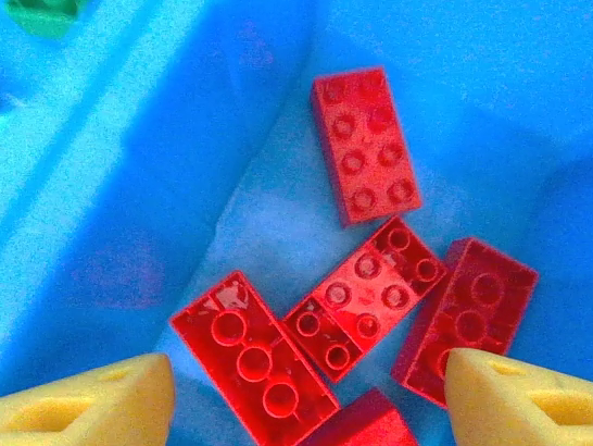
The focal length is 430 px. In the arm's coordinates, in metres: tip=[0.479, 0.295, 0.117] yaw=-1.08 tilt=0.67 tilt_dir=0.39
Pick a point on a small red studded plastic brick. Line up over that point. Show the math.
Small red studded plastic brick: at (272, 387)
Spot straight below the gripper: (296, 347)
Gap right in the image ≈ -0.009 m
Gap up in the image ≈ -0.015 m
Image right, in the arm's axes = (cos(yaw), sin(yaw)) = (cos(-1.08), sin(-1.08)) = (0.471, -0.882)
Image up, in the arm's axes = (-sin(yaw), cos(yaw)) = (0.882, 0.471)
Move = gap right × image right + gap up × image up = -0.009 × (0.471, -0.882) + (-0.015) × (0.882, 0.471) = (-0.017, 0.001) m
Goal = tip + move = (0.479, 0.295) + (-0.017, 0.001) = (0.462, 0.296) m
Length of the move = √((-0.017)² + 0.001²) = 0.017 m
Lined up before moving (within 0.02 m)? 0.017 < 0.02, so yes
